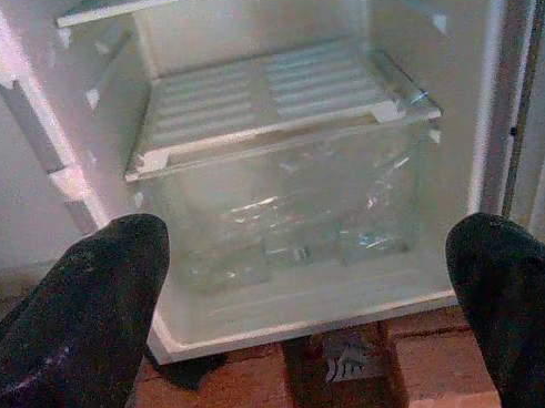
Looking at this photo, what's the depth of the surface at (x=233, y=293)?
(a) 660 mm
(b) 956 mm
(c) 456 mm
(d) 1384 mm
(a) 660 mm
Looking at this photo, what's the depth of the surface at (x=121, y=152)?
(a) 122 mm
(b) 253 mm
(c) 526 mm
(c) 526 mm
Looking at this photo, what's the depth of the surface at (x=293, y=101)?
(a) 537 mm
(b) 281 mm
(a) 537 mm
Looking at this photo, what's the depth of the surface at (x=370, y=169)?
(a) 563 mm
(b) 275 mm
(a) 563 mm
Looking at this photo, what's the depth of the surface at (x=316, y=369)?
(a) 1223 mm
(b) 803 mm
(b) 803 mm
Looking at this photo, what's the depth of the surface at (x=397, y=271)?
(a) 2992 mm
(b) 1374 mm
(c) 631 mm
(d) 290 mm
(c) 631 mm
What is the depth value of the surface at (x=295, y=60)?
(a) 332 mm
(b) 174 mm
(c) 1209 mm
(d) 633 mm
(d) 633 mm
